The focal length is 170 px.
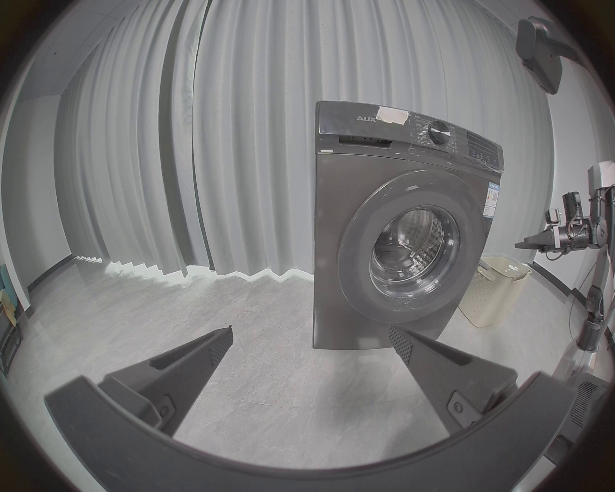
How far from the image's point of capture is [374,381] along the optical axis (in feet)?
1.591

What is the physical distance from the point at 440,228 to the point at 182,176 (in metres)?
1.282

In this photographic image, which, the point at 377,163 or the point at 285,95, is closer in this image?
the point at 377,163

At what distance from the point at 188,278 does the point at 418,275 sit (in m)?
1.417

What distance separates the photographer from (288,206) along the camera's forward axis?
970 mm

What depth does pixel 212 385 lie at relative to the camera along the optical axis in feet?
1.493

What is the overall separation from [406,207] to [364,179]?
0.430 feet

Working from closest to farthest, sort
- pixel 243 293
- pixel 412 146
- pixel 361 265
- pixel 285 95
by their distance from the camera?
1. pixel 412 146
2. pixel 361 265
3. pixel 285 95
4. pixel 243 293

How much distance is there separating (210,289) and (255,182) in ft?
2.464

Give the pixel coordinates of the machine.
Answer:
(404, 225)

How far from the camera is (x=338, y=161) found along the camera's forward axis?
339 mm

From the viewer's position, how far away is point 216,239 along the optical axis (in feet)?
3.358

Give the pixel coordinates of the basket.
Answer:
(493, 289)

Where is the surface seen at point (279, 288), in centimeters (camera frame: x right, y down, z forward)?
(-17.3, 26.9, 103.0)

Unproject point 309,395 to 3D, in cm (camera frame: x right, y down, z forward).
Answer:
(0.9, 52.4, 45.7)

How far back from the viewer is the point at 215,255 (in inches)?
41.76

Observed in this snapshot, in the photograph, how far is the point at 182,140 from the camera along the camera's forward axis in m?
0.715

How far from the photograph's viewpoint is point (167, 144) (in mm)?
701

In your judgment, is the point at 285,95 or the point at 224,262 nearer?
the point at 285,95
